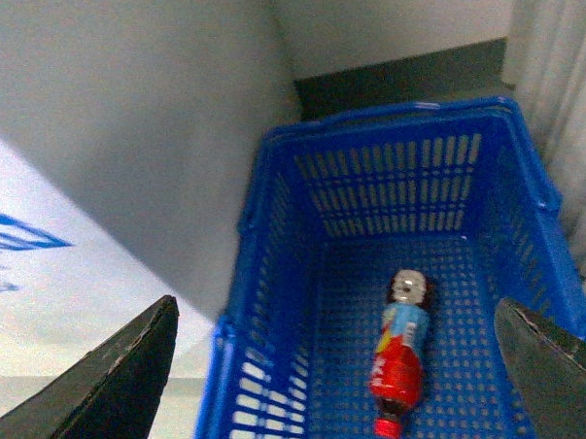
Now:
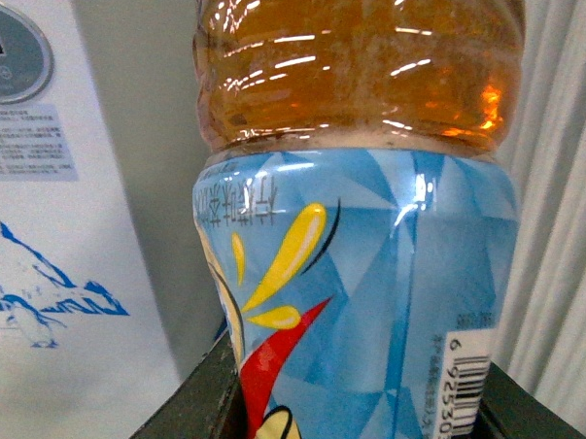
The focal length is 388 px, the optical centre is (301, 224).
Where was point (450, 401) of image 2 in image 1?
moved
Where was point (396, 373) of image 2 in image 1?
moved
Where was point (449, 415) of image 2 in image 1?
moved
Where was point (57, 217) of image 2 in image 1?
out of view
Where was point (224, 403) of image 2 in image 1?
on the gripper
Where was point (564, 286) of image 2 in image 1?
out of view
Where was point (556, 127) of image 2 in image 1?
out of view
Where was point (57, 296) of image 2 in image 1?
out of view
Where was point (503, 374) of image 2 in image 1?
on the gripper
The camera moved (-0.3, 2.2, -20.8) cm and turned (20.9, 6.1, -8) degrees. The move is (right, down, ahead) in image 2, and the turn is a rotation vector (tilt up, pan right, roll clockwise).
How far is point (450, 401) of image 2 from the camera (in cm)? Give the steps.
In image 1: it moved, so can't triangulate
Estimated depth ≈ 6.4 cm
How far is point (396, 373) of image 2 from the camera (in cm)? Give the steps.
In image 1: it moved, so can't triangulate
Estimated depth ≈ 6.2 cm
